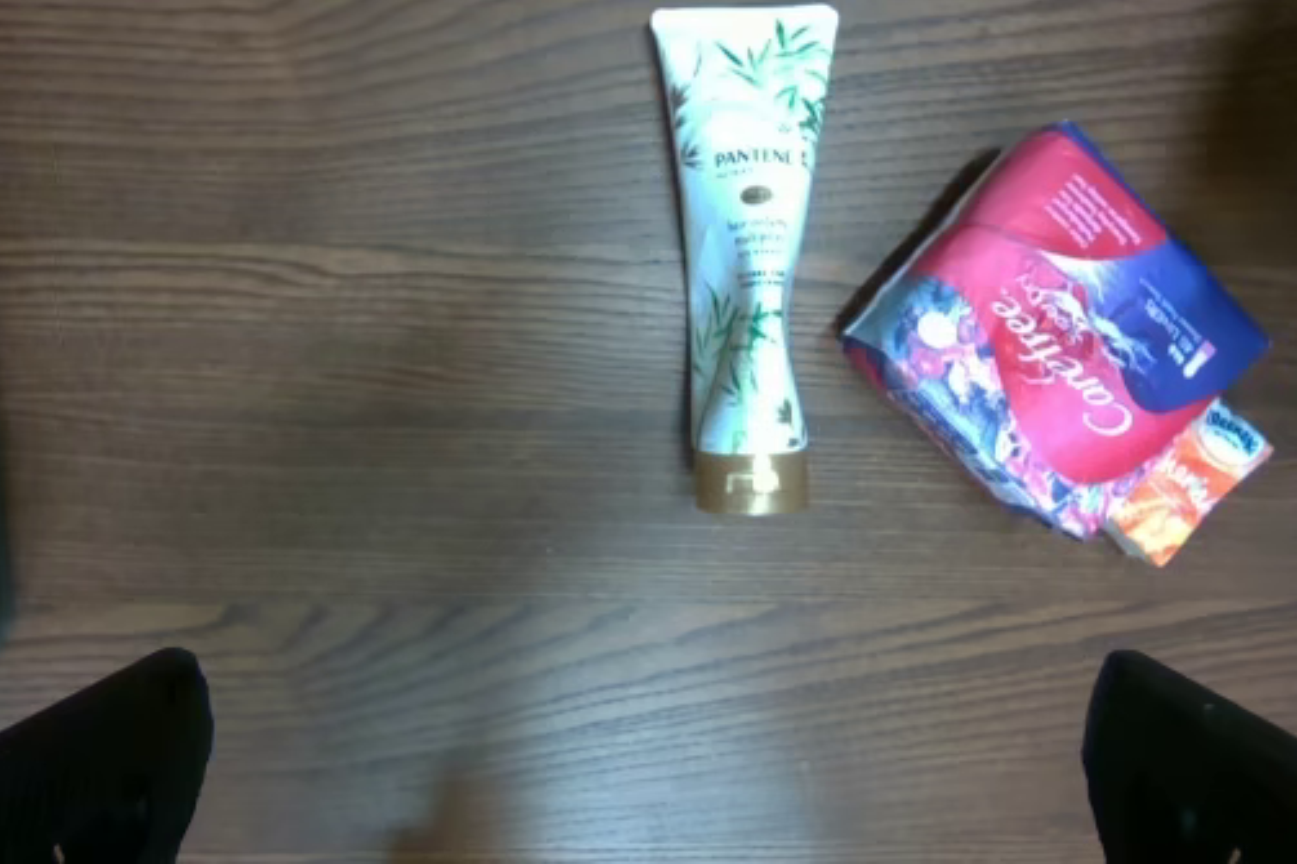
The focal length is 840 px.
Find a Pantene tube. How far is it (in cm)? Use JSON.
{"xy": [746, 55], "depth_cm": 34.4}
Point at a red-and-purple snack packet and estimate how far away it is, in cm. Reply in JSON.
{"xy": [1055, 336], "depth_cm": 32.4}
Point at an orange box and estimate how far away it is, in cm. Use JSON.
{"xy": [1215, 452], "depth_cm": 35.8}
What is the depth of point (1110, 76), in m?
0.378
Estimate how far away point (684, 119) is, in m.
0.346
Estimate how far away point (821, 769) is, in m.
0.407
